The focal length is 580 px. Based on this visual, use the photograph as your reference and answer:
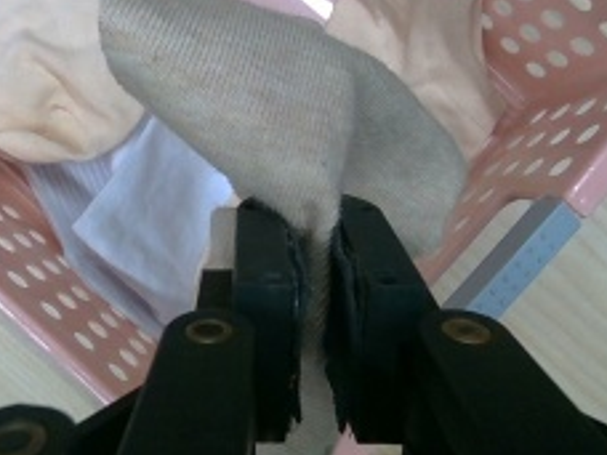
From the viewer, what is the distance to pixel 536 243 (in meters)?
0.189

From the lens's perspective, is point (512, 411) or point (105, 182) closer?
point (512, 411)

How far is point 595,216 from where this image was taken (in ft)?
0.920

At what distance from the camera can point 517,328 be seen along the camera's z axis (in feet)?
0.911

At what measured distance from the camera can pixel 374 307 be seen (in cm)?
7.8

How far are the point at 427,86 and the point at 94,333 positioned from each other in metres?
0.173

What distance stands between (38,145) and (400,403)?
191 millimetres

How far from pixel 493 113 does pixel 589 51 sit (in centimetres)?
4.9

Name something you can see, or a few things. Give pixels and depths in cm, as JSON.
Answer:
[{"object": "grey-beige sock", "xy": [275, 107], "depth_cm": 9.1}]

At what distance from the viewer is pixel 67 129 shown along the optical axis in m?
0.230

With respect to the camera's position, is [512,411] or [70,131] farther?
[70,131]

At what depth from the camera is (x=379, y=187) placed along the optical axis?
0.441 ft

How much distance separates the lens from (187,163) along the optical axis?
240 mm

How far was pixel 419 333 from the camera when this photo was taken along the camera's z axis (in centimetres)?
7.3

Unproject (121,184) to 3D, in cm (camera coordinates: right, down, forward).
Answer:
(-7.1, -1.7, 21.9)

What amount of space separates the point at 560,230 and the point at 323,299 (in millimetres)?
120

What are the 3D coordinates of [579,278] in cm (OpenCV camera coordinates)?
(12.6, 2.3, 28.0)
